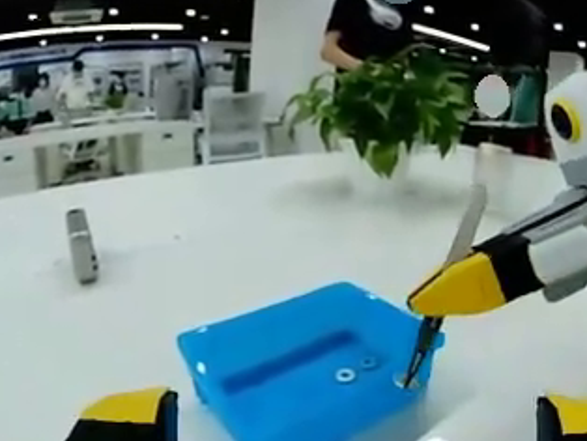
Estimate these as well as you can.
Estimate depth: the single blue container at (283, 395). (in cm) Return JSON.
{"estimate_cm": 28.7}
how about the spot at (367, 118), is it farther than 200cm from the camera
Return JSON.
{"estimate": false}
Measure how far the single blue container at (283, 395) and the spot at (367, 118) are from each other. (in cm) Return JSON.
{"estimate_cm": 58.4}
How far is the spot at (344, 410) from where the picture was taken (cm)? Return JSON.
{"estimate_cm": 22.5}
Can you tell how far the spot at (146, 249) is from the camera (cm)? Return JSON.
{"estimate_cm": 57.1}
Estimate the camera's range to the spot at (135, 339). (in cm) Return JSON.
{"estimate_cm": 35.7}
